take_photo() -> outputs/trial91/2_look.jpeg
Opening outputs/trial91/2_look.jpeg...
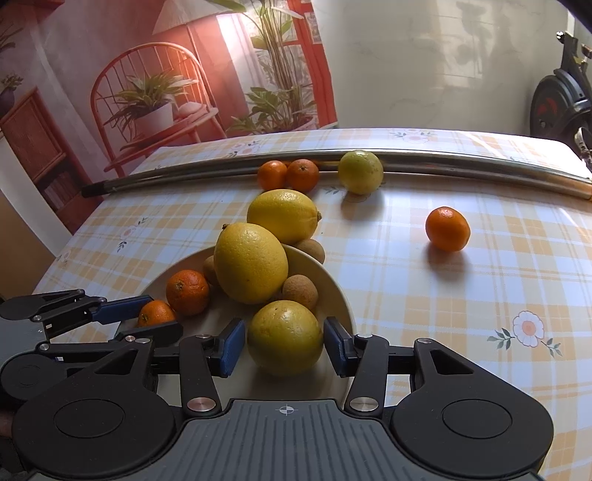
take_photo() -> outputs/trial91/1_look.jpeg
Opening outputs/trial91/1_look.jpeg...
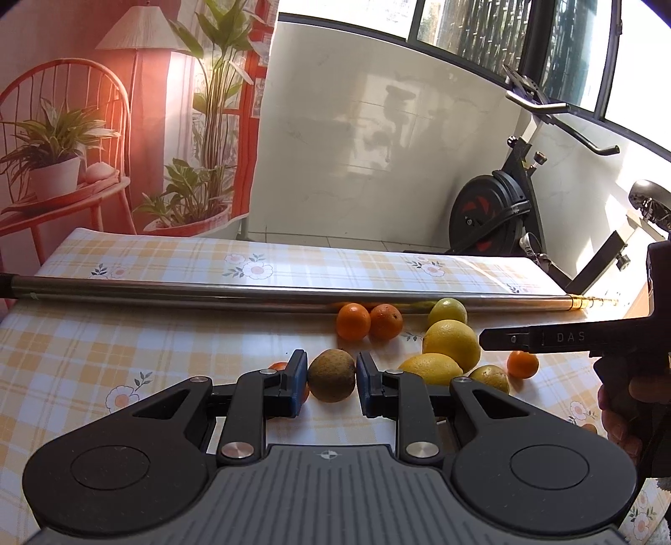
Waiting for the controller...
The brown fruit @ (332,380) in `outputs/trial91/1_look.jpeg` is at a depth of 13 centimeters.
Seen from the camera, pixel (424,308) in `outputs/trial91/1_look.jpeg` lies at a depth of 36 centimeters.
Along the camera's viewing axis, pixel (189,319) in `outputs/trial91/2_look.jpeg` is 23 centimeters out.
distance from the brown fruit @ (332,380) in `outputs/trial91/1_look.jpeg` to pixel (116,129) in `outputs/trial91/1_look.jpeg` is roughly 82 centimeters
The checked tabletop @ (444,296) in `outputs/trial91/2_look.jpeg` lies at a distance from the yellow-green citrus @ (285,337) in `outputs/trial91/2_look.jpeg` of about 14 centimeters.
